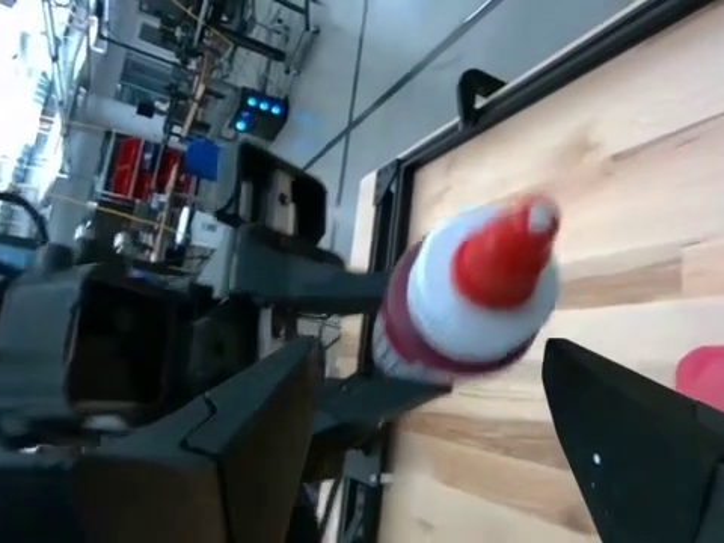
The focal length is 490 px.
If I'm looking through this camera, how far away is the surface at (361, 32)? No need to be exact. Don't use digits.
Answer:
Three hundred seventy-six centimetres.
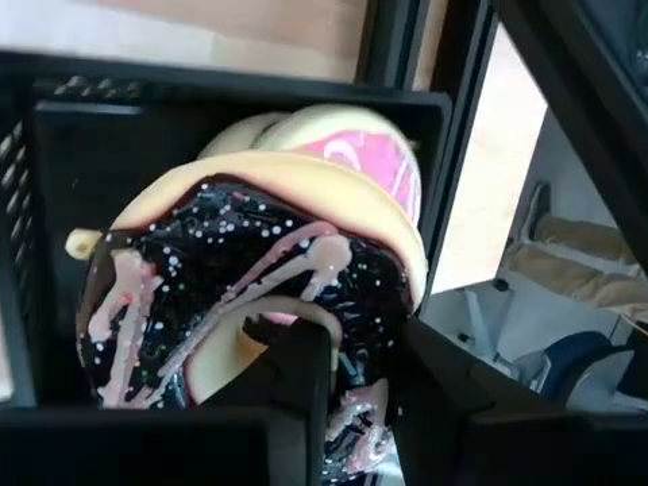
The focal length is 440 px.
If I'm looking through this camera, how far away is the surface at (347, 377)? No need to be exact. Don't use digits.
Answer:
Nine centimetres.
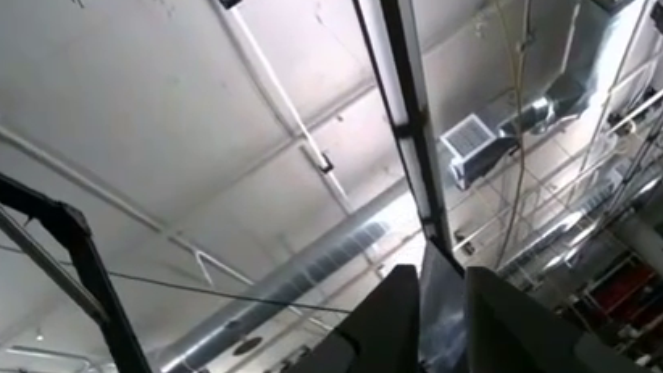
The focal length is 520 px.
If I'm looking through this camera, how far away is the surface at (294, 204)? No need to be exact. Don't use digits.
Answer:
Three hundred ninety-five centimetres.
